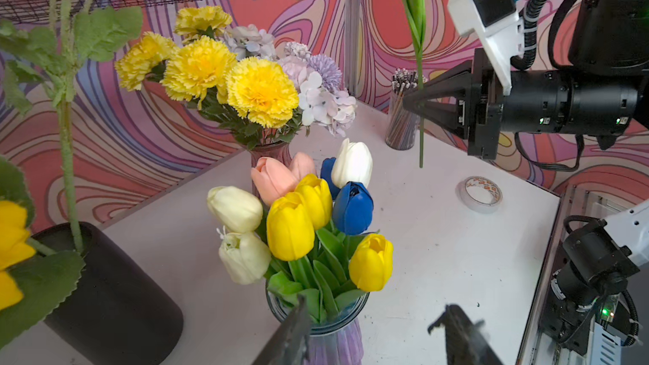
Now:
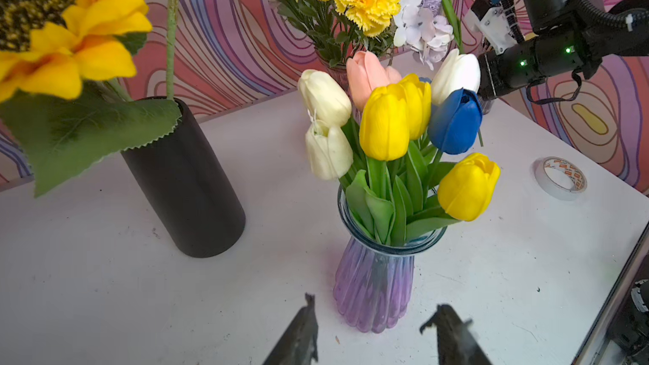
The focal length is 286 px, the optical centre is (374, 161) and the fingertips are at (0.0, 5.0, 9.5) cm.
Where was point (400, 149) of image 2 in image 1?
[306, 247]
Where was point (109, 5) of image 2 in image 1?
out of view
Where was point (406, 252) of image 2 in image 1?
[340, 325]
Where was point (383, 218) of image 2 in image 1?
[311, 301]
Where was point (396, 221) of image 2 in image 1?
[324, 297]
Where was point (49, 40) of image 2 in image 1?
out of view
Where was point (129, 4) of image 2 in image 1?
[10, 240]
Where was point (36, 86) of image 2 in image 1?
out of view
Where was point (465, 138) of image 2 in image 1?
[361, 221]
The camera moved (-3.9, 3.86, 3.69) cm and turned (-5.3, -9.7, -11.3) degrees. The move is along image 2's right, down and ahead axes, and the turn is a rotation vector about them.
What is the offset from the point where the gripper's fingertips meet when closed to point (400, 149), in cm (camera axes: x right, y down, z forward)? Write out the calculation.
In image 1: (306, 247)
Lens distortion: small, but non-square pixels can throw off triangulation
Depth by eye ≈ 18.2 cm
Right of the camera = (x - centre x) × depth / focal length = (400 - 374) × 18.2 / 286 = 1.7 cm
Down from the camera = (y - centre y) × depth / focal length = (149 - 161) × 18.2 / 286 = -0.8 cm
From the fingertips = (right, down, depth) - fingertips = (1.7, -0.8, 18.2) - (0.0, 5.0, 9.5) = (1.7, -5.8, 8.7) cm
Would closing now pinch that exact spot? no
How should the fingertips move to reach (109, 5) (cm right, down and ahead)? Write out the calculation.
In image 1: out of view, so can't triangulate
Depth by eye ≈ 8.9 cm
Right of the camera ≈ -8.3 cm
Down from the camera ≈ -4.6 cm
From the fingertips = (right, down, depth) - fingertips = (-8.3, -4.6, 8.9) - (0.0, 5.0, 9.5) = (-8.3, -9.6, -0.6) cm
Would closing now pinch that exact spot? no
